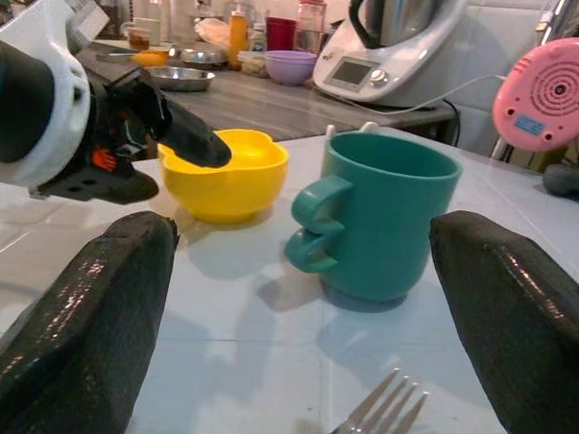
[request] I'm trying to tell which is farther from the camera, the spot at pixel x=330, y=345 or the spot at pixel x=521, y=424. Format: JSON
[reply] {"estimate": "spot at pixel x=330, y=345"}
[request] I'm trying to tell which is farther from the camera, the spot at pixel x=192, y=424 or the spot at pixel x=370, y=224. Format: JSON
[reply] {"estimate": "spot at pixel x=370, y=224"}
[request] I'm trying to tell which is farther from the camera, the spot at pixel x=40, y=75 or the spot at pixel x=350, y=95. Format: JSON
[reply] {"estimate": "spot at pixel x=350, y=95"}
